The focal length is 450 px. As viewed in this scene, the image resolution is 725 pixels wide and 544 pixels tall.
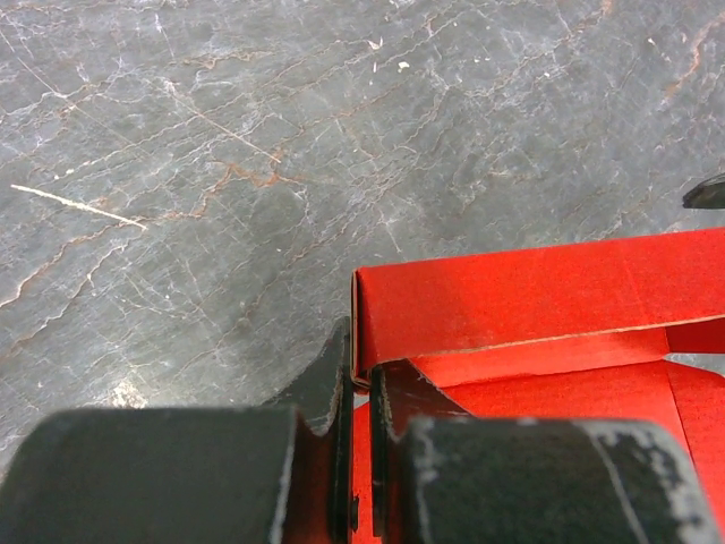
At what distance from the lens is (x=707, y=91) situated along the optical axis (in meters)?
0.431

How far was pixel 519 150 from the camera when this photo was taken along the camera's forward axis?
34.5 centimetres

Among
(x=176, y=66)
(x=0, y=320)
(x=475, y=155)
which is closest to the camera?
(x=0, y=320)

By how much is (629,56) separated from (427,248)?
28.6 centimetres

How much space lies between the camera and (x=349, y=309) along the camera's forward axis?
0.282m

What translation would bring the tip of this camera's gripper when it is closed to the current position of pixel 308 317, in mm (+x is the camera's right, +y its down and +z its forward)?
(-35, 8, 124)

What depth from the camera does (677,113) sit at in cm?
41.1

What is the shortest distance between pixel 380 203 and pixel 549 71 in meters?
0.200

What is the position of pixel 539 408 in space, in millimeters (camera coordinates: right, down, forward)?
(65, 52, 169)

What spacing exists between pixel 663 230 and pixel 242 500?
1.452 feet

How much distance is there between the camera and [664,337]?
0.583ft

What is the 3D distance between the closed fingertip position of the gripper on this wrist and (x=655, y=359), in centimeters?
12.3

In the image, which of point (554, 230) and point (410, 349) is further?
point (554, 230)

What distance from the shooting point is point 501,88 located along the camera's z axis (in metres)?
0.349

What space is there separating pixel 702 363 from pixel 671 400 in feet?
0.847

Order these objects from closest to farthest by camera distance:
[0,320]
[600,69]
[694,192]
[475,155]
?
[694,192], [0,320], [475,155], [600,69]

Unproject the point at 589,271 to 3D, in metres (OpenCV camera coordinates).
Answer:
(0.049, 0.000, 0.099)

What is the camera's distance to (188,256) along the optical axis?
0.257 m

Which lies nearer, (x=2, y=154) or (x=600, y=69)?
(x=2, y=154)

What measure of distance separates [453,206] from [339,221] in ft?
0.283

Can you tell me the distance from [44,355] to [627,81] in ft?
1.593

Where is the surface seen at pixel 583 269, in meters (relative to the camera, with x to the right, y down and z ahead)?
(0.048, -0.001, 0.099)

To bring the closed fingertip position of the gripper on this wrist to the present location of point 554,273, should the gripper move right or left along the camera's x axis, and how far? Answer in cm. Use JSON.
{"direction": "right", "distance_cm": 4.4}

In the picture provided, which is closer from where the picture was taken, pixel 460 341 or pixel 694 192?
pixel 460 341

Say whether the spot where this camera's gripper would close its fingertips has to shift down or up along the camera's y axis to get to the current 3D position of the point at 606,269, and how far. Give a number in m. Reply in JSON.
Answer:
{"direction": "up", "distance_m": 0.020}

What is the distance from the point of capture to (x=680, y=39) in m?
0.430

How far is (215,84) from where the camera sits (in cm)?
27.8
